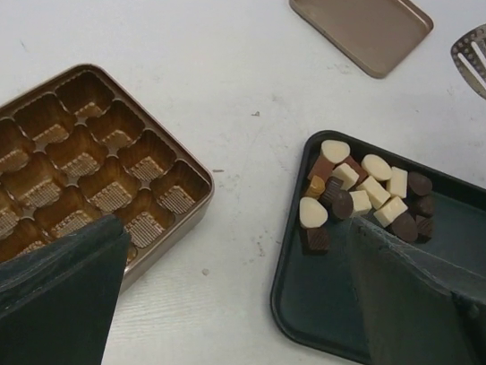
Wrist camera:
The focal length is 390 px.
If you swept your gaze across the photo from one side edge to the other, which edge, left or right, should you start from to reach the square gold-brown tin @ <89, 152> as late as possible? Answer: Right
To get the chocolate @ <362, 195> more centred, should the arm rotate the camera a bit right? Answer: Yes
